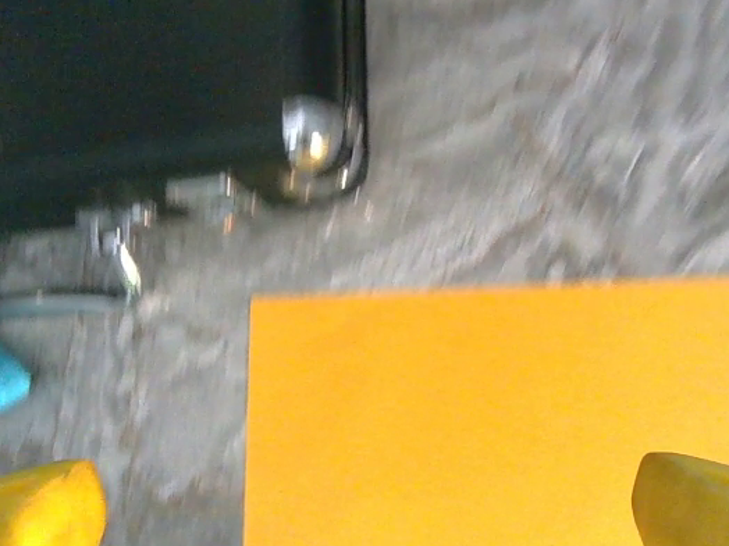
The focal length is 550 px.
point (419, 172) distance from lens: 223 millimetres
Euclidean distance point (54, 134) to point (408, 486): 179 millimetres
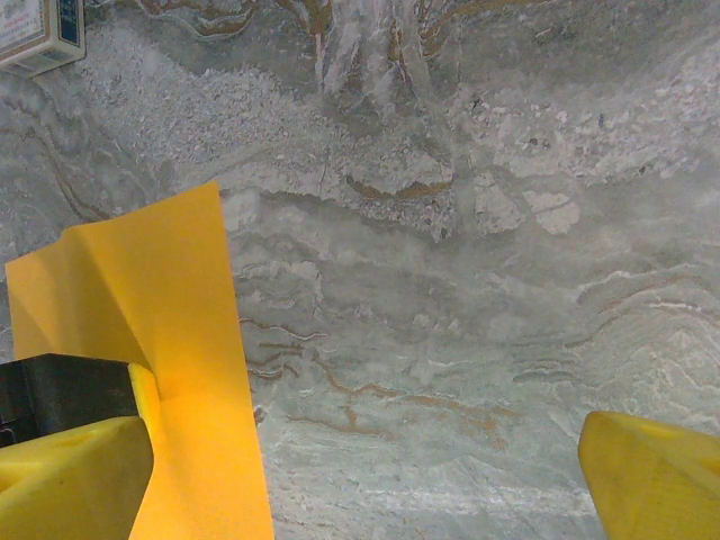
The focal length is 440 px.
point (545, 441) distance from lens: 135 millimetres
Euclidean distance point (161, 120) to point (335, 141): 100 millimetres
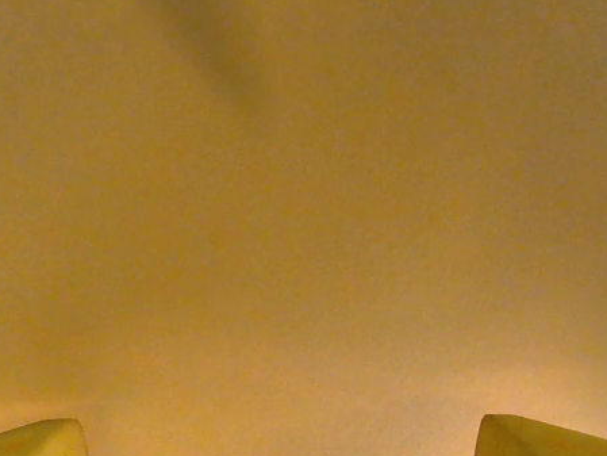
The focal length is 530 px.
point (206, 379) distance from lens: 102 millimetres
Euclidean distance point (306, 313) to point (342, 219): 19 millimetres
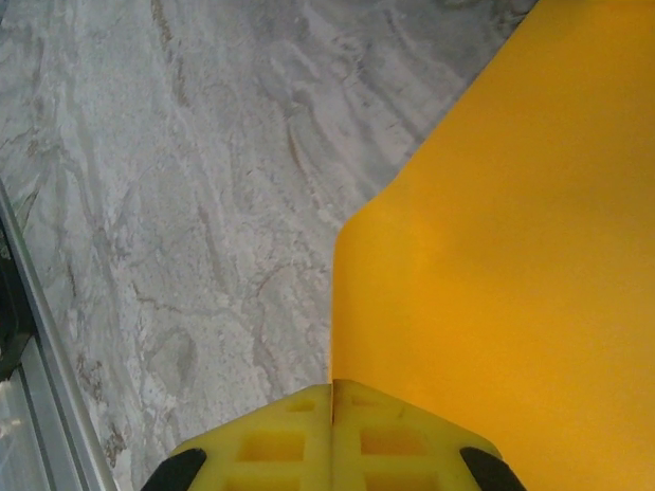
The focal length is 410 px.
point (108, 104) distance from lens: 272 millimetres
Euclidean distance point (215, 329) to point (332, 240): 68 millimetres
